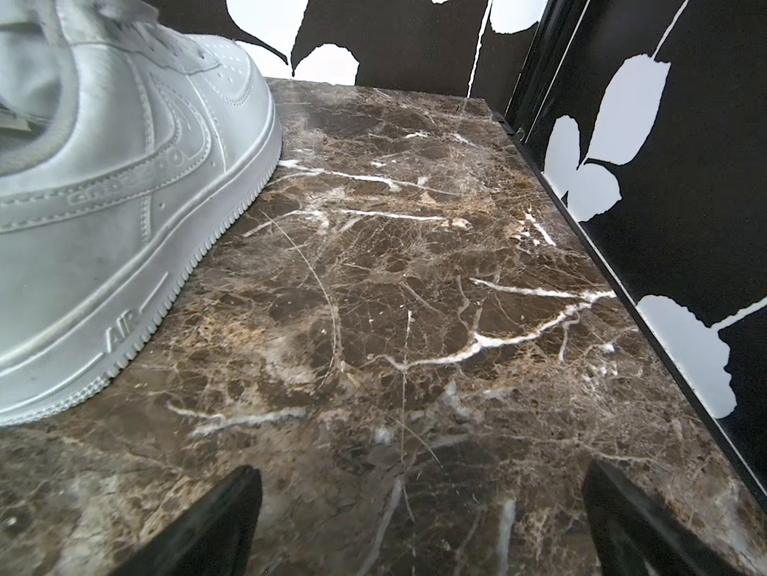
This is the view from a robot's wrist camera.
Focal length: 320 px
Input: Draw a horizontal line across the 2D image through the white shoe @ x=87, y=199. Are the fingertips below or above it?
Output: below
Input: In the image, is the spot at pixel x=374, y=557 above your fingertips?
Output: no
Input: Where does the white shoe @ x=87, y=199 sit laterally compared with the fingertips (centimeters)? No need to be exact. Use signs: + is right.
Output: -12
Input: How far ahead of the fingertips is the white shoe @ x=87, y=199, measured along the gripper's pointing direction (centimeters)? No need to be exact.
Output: 6
